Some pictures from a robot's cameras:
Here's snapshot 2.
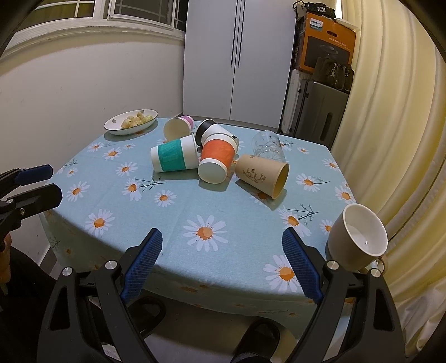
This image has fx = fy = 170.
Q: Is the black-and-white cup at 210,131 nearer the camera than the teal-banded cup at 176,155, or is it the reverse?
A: The teal-banded cup
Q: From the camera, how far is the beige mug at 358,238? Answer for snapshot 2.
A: 21.4 cm
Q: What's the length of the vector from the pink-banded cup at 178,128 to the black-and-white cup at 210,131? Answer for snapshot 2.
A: 9.8 cm
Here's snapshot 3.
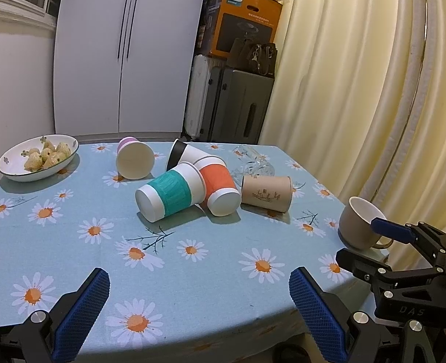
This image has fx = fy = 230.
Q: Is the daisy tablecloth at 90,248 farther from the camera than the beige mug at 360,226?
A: No
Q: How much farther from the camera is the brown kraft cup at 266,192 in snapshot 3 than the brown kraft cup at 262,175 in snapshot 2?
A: 10.3 cm
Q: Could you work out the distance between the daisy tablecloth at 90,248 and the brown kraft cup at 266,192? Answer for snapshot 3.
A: 29.6 cm
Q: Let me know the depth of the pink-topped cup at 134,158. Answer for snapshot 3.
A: 40.1 cm
